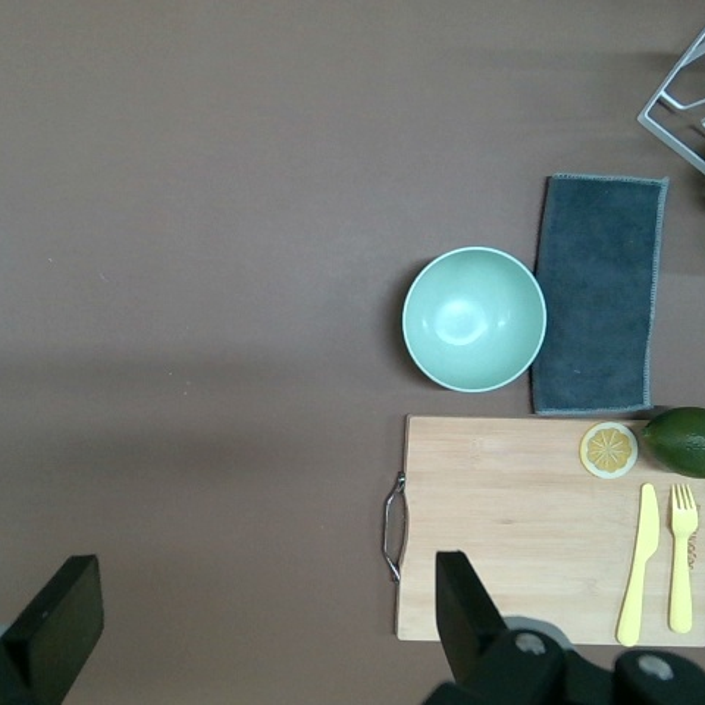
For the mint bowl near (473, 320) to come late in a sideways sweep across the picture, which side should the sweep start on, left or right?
left
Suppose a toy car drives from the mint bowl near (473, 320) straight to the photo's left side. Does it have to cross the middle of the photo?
yes
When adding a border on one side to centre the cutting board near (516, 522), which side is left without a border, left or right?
left
